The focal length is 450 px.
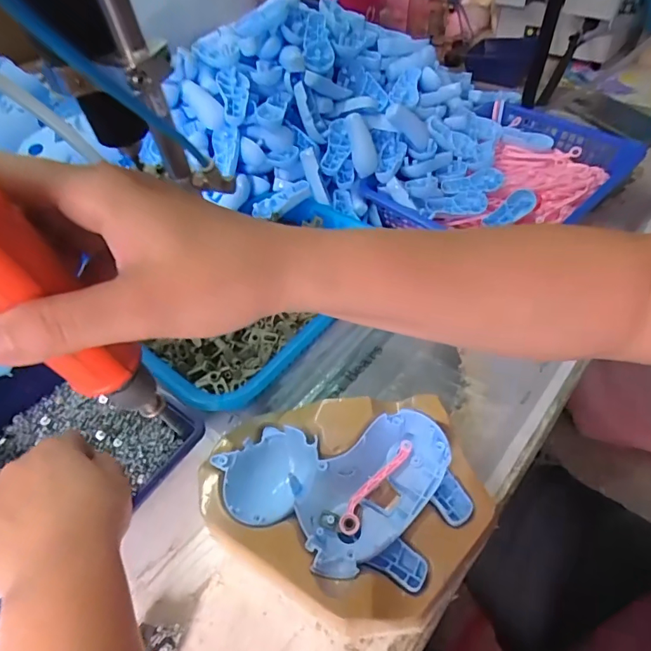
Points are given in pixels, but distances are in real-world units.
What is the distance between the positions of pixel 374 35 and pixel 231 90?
194 mm

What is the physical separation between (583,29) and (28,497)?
3.259 ft

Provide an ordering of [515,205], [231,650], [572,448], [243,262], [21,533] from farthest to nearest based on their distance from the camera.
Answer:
[572,448] → [515,205] → [231,650] → [21,533] → [243,262]

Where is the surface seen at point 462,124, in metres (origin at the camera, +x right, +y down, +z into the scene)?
(0.171, -0.251, 0.561)

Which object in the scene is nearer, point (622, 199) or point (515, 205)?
point (515, 205)

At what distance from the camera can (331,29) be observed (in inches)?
19.91

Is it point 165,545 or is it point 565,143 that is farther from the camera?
point 565,143

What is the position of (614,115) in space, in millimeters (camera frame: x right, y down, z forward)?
(445, -323, 690)

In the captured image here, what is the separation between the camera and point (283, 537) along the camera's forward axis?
0.285 meters

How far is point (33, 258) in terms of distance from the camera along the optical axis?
0.538 feet

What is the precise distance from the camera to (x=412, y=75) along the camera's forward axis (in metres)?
0.538

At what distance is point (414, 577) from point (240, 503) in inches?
4.97

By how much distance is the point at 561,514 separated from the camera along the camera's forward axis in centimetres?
45.6

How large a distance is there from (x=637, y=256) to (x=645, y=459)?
3.401 feet

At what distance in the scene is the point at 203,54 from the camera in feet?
1.630

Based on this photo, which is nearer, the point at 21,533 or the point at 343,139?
the point at 21,533

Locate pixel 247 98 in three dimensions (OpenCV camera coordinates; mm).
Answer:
(-85, -246, 484)

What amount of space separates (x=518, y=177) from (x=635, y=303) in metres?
0.360

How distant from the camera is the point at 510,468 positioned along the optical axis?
0.359 meters

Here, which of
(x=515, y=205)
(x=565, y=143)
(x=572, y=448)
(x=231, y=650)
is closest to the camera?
(x=231, y=650)

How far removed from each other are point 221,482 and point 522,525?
31.2 cm

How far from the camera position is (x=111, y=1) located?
0.173 metres

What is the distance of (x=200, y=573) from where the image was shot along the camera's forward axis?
1.059 feet
